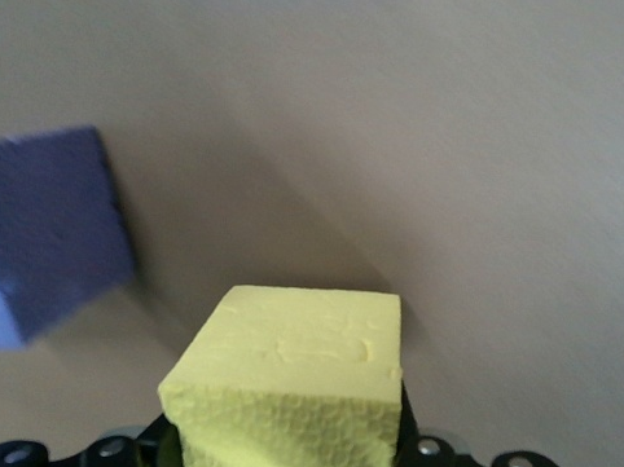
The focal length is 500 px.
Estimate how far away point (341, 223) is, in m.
0.170
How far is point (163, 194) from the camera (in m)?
0.181
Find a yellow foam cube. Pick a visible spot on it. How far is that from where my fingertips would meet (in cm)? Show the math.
Where the fingertips would meet: at (297, 417), depth ~ 16.4 cm
Yellow foam cube: at (280, 397), depth ~ 11.9 cm
Forward = object depth - fingertip depth = 11.9 - 16.4 = -4.5 cm
Right of the fingertips ~ -0.1 cm
Down from the fingertips ~ -2.2 cm
Distance = sqrt(forward**2 + right**2 + down**2) = sqrt((-4.5)**2 + (-0.1)**2 + (-2.2)**2) = 5.0 cm
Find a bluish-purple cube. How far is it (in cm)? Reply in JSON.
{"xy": [18, 232], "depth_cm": 14.2}
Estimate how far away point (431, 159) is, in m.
0.158
